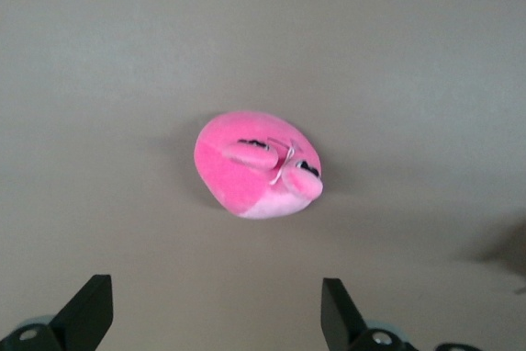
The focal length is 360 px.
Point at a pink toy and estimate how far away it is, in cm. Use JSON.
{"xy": [257, 175], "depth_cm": 43.6}
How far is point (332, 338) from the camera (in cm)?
13.2
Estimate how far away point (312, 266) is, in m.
0.60
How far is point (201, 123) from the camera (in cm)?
56.5
